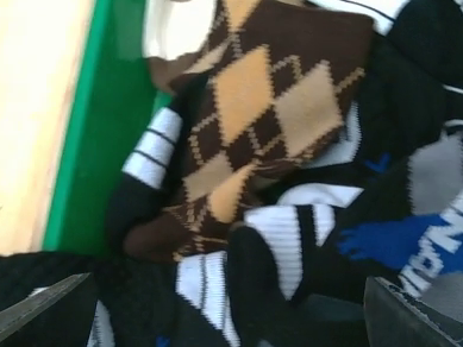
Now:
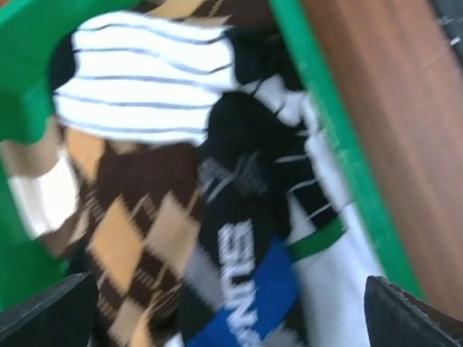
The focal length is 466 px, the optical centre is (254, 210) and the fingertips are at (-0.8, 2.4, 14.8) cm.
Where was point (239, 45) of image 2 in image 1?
out of view
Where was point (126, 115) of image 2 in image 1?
out of view
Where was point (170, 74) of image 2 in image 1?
out of view
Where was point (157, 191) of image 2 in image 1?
[310, 57]
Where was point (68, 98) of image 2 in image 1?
out of view
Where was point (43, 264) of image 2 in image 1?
[143, 87]
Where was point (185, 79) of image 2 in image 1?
out of view
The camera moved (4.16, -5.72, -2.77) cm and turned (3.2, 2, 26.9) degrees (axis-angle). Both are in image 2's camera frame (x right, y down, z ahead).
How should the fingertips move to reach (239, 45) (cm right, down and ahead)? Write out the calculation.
Same point in image 1: out of view, so can't triangulate
Depth ≈ 23.6 cm
Right of the camera = (x - centre x) * depth / focal length = (239 - 254) * 23.6 / 466 = -0.8 cm
Down from the camera = (y - centre y) * depth / focal length = (45 - 210) * 23.6 / 466 = -8.4 cm
Offset = (right, down, depth) - fingertips = (-0.8, -8.4, 23.6) - (-0.8, 2.4, 14.8) = (0.0, -10.8, 8.8) cm
Is that point where the fingertips would close? no
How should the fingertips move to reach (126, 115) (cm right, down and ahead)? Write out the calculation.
Same point in image 1: out of view, so can't triangulate
Depth ≈ 28.4 cm
Right of the camera = (x - centre x) * depth / focal length = (126 - 254) * 28.4 / 466 = -7.8 cm
Down from the camera = (y - centre y) * depth / focal length = (115 - 210) * 28.4 / 466 = -5.8 cm
Offset = (right, down, depth) - fingertips = (-7.8, -5.8, 28.4) - (-0.8, 2.4, 14.8) = (-7.0, -8.2, 13.6) cm
Is that point where the fingertips would close? no
